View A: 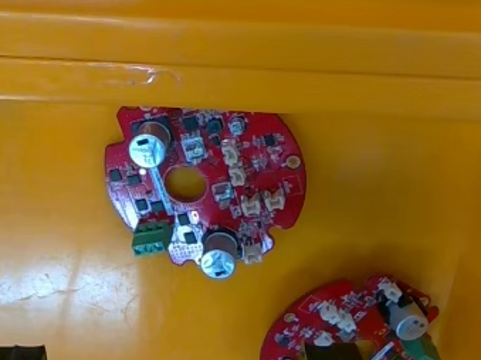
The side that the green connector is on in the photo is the left.
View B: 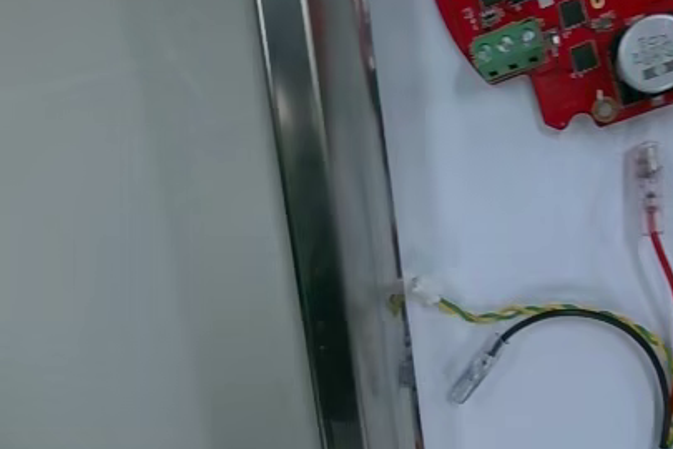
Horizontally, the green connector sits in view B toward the right.
